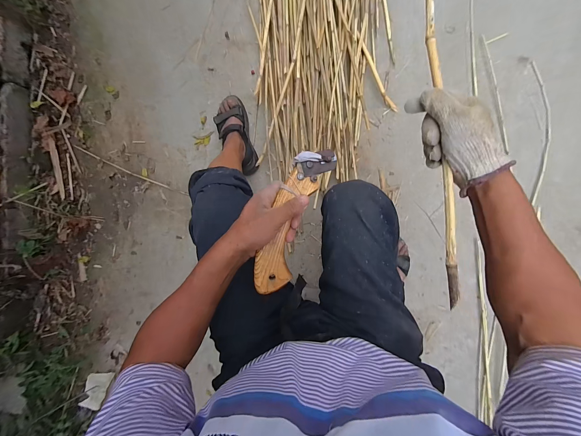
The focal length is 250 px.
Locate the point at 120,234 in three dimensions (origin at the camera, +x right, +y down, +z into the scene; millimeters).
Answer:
(-658, 64, 979)

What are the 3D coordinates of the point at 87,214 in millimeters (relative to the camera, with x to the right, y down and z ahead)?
(-799, -12, 996)

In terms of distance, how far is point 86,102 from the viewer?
1.002m

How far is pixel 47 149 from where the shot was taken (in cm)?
99.2

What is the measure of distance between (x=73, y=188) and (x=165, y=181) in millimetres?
401

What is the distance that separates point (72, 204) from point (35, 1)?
0.787 metres

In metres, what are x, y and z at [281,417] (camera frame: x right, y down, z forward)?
(-0.009, 0.197, 0.250)

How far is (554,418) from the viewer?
213 millimetres

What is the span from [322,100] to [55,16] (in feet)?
3.757

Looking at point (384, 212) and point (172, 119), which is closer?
point (384, 212)

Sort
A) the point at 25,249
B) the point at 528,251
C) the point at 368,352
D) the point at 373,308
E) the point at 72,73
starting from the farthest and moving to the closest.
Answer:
the point at 72,73 → the point at 25,249 → the point at 373,308 → the point at 368,352 → the point at 528,251

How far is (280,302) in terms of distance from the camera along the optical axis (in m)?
0.460

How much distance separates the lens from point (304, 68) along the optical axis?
85.9cm

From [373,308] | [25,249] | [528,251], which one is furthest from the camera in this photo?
[25,249]

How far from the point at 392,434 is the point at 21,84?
1526 mm

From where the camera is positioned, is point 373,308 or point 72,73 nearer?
point 373,308

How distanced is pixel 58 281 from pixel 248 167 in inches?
35.26

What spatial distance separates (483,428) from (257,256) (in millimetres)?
299

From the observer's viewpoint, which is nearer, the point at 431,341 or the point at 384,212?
the point at 384,212

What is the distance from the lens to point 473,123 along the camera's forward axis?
1.011 ft

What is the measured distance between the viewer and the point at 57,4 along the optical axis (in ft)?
3.330

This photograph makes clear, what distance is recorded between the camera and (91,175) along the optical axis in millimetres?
1002

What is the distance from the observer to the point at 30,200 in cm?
98.4
